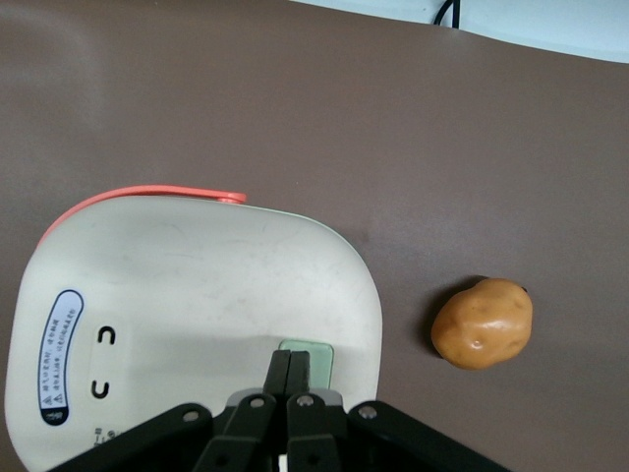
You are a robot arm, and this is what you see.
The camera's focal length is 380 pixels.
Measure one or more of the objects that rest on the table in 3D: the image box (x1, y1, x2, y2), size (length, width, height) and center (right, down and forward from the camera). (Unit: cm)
brown potato: [431, 278, 533, 370]; [8.6, 6.2, 5.5]; [14.4, 7.6, 33.4] cm

